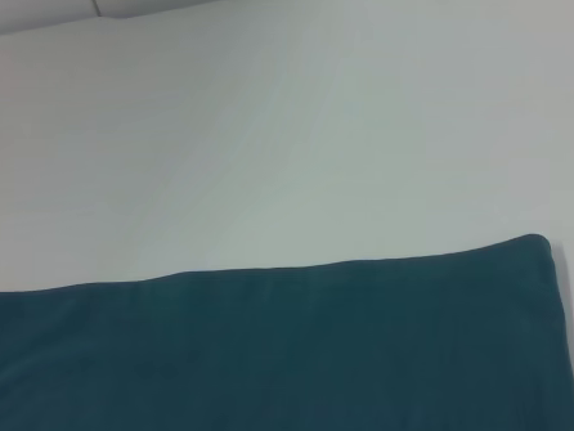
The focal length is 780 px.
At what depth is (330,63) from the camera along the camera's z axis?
2.107ft

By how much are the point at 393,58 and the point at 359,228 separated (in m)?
0.212

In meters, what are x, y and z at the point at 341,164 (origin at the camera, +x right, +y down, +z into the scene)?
(0.036, -0.034, 0.520)

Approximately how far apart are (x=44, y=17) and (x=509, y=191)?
63.1 centimetres

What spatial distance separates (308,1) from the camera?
0.754 m

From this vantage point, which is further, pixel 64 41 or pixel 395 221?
pixel 64 41

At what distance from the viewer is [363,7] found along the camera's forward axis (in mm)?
712

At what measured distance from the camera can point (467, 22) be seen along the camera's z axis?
63.4cm

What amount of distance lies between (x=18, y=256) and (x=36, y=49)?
402 mm

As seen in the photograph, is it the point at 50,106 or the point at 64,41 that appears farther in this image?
the point at 64,41

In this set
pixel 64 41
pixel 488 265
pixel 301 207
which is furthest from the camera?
pixel 64 41

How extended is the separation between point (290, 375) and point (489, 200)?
0.159m

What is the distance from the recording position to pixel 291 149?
55.1 cm

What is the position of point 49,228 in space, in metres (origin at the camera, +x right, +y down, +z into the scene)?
(-0.169, 0.009, 0.551)

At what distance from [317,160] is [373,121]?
5.4 cm

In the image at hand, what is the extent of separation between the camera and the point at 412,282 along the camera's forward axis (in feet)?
1.344

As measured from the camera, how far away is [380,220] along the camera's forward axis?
0.459m

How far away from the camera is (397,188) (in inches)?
18.93

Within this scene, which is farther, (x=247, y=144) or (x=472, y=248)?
(x=247, y=144)

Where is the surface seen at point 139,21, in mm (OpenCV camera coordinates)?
(-158, -208, 835)

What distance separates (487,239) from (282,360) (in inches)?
5.08

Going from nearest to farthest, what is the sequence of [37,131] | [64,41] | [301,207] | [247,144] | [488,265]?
[488,265] → [301,207] → [247,144] → [37,131] → [64,41]

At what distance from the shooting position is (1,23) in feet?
2.977
